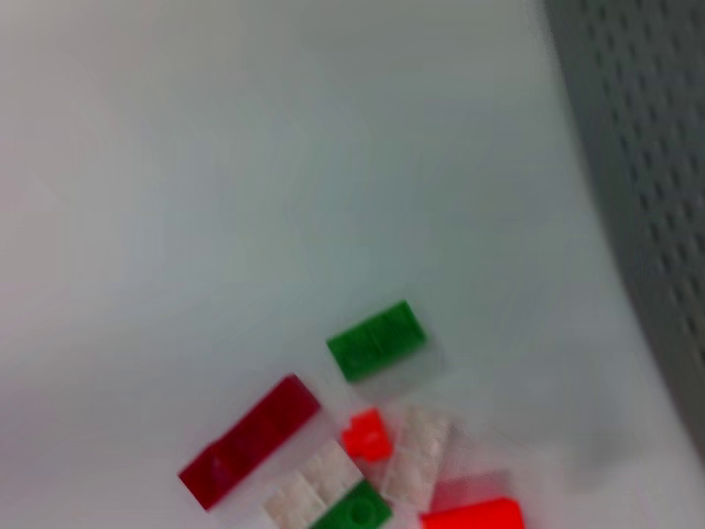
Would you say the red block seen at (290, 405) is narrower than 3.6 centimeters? Yes
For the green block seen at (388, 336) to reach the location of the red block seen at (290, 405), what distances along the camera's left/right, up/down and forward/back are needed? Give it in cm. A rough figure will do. 3 left / 2 down / 1 back
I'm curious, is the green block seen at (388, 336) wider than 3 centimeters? No
